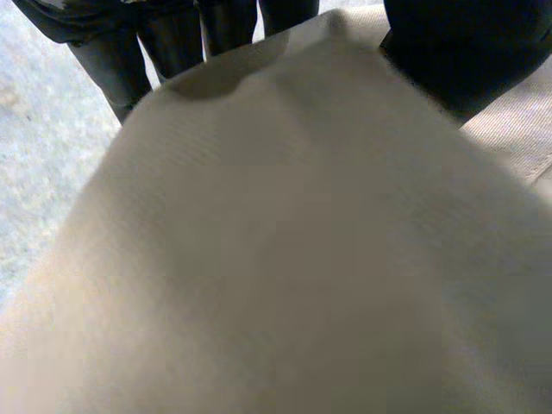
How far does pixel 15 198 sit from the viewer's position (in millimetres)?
501

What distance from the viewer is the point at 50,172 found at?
1.692 feet

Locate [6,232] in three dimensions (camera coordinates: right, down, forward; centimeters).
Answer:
(-40.4, 3.4, 50.1)

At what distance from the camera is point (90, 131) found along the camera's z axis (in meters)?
0.53

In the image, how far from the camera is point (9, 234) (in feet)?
1.65

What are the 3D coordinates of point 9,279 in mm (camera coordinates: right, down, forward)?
(-406, 105, 508)

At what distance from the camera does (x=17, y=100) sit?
1.609ft

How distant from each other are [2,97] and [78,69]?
4.30 inches

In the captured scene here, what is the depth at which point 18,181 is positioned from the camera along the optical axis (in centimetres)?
50.1

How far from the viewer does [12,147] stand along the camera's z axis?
1.620ft

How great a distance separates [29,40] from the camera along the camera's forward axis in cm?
48.9

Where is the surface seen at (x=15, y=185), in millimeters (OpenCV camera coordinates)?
(-390, -36, 499)

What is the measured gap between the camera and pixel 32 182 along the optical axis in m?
0.51
